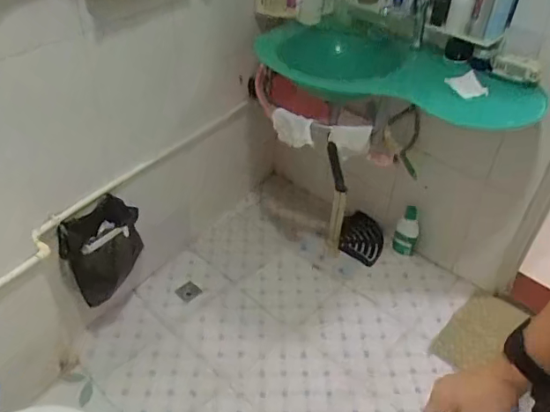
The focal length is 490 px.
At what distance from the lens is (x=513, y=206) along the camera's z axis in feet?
5.655

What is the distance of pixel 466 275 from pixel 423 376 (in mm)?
540

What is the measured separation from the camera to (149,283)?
1.707 metres

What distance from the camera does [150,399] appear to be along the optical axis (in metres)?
1.481

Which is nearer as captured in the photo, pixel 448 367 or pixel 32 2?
pixel 32 2

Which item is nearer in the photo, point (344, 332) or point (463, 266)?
point (344, 332)

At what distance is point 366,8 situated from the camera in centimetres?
141.0

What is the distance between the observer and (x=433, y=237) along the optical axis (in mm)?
1862

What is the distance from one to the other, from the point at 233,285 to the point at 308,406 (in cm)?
58.2

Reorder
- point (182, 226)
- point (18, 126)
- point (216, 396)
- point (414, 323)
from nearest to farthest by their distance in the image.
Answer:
point (18, 126), point (216, 396), point (414, 323), point (182, 226)

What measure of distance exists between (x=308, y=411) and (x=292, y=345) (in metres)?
0.297

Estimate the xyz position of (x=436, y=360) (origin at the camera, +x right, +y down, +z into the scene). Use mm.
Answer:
(512, 489, 1550)

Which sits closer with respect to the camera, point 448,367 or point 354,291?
point 448,367

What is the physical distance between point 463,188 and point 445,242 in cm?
22.3

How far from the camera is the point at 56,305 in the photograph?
4.800ft

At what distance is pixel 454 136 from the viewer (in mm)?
1609

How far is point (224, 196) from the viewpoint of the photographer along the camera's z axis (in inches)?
82.74

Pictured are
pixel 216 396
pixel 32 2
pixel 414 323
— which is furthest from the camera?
pixel 414 323

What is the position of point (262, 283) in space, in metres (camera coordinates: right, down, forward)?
(-0.049, 0.299, 1.896)

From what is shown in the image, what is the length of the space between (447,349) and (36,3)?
149.6cm

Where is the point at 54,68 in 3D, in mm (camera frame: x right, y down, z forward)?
(-556, -347, 1233)

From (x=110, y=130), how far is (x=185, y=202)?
0.466m

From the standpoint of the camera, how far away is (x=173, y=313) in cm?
168.4
